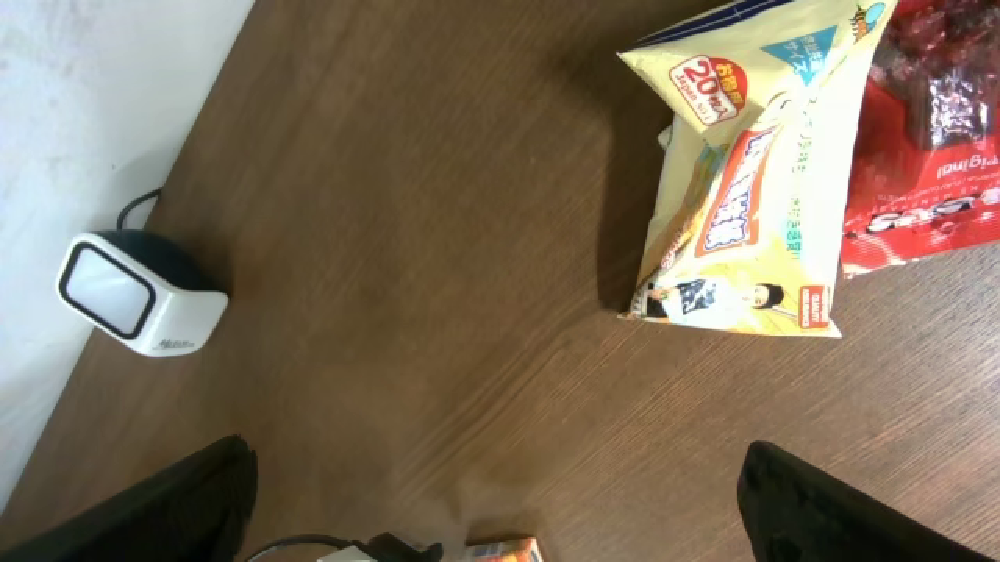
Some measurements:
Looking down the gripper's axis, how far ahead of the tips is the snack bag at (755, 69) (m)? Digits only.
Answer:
0.189
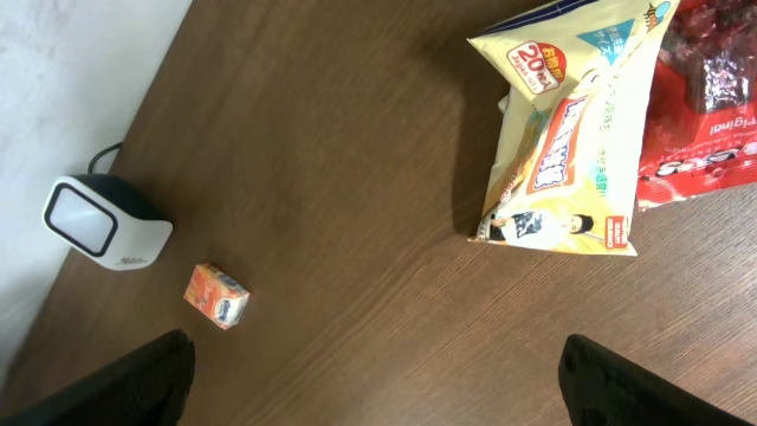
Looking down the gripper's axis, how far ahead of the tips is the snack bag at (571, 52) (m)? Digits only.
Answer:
0.190
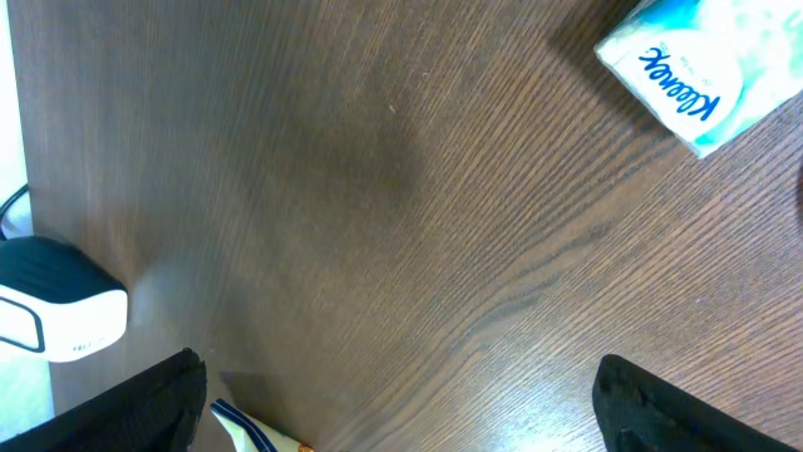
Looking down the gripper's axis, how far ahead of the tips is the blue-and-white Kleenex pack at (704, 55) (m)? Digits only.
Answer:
0.060
